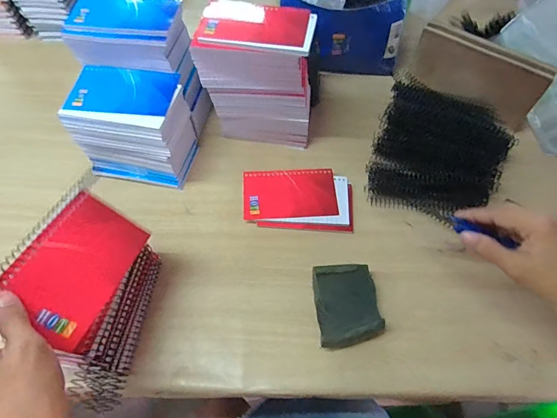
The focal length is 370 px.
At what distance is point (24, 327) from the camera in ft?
0.915

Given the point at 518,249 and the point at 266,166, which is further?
the point at 266,166

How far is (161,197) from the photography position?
0.551m

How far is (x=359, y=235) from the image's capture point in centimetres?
52.0

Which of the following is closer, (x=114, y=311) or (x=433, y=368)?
(x=114, y=311)

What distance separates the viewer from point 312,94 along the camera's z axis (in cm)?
62.1

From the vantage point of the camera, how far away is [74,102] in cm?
49.1

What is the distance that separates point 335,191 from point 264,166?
0.120 metres

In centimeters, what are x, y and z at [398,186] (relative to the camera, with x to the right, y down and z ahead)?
(18.1, -3.3, 54.9)

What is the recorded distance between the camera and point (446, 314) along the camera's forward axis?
18.27 inches

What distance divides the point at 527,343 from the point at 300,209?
0.330 m

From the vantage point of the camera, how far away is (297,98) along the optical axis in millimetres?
530

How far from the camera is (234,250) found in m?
0.507

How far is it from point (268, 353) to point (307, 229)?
0.558ft

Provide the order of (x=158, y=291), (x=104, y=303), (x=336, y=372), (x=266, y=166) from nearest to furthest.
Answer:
(x=104, y=303) → (x=336, y=372) → (x=158, y=291) → (x=266, y=166)

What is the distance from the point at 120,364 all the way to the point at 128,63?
38.8 cm

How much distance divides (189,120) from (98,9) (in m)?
0.182

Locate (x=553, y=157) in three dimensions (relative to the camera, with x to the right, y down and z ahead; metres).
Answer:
(0.457, -0.085, 0.602)

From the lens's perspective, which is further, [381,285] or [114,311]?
[381,285]

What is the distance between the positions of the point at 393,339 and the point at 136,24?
51.5cm

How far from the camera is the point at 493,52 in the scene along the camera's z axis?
0.565 m

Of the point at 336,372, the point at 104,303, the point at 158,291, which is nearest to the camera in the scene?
the point at 104,303

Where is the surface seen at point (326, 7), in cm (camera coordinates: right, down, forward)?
(7.6, -31.8, 58.1)
